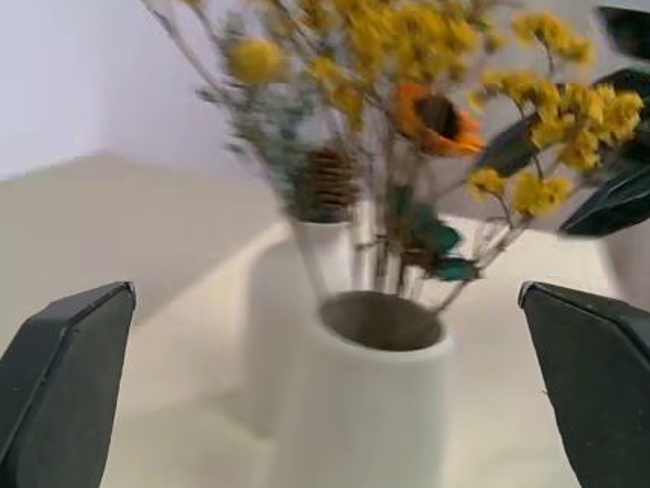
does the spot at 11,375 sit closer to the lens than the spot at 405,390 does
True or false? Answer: True
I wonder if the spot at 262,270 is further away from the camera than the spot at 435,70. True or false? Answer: True
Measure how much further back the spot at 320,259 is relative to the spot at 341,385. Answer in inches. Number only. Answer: 5
